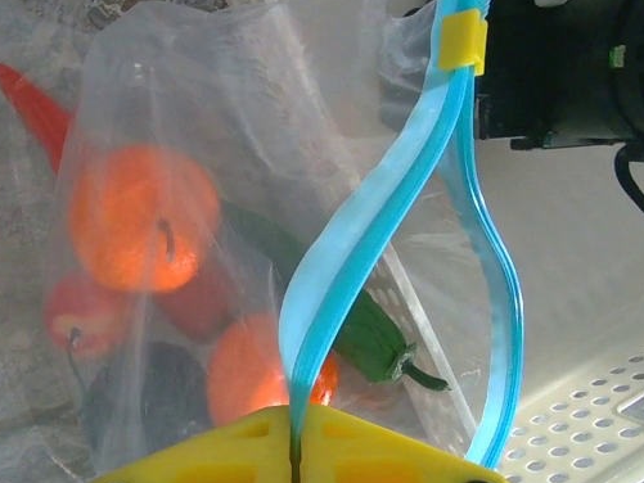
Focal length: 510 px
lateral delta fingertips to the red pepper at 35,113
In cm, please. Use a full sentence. The arm's lateral step to align the jaws with the red pepper at 35,113 is 13.9 centimeters to the left.
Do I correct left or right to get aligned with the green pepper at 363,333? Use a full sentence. In the photo, the green pepper at 363,333 is found to the right of the gripper.
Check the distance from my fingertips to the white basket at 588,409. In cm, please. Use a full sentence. Measured at the fingertips, my distance to the white basket is 25.3 centimeters.
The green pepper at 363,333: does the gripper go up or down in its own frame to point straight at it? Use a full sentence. For pointing at the green pepper at 363,333, the required vertical shift in gripper coordinates is down.
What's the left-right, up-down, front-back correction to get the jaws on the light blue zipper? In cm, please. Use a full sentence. The gripper-frame move from the fingertips to the light blue zipper is 1.4 centimeters to the right, 3.8 centimeters up and 0.7 centimeters forward.
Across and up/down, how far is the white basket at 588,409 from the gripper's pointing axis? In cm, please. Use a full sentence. To line the gripper up with the white basket at 588,409 in its own frame, it should move 16.4 centimeters to the right and 13.0 centimeters down.
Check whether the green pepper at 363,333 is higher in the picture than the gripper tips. Yes.
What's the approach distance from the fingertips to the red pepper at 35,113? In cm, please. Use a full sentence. To be level with the red pepper at 35,113, the gripper must still advance 20.4 centimeters.
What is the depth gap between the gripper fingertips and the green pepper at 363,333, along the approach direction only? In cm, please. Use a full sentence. Depth-wise, along the approach, the green pepper at 363,333 lies in front of the fingers by 10.8 centimeters.
